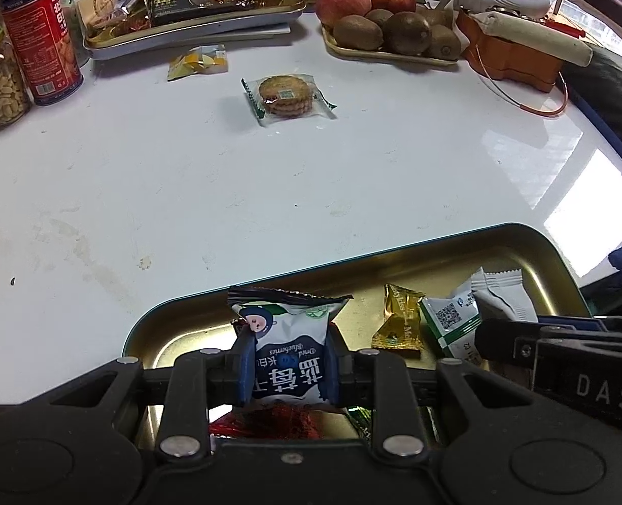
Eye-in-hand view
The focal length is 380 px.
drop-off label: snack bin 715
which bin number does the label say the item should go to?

bin 715

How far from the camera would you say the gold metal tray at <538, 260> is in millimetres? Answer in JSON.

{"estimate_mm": 263}

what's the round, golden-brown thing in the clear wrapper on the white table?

it's a wrapped cookie.

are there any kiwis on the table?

yes, there are some brown kiwis at the back of the table.

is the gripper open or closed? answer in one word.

closed

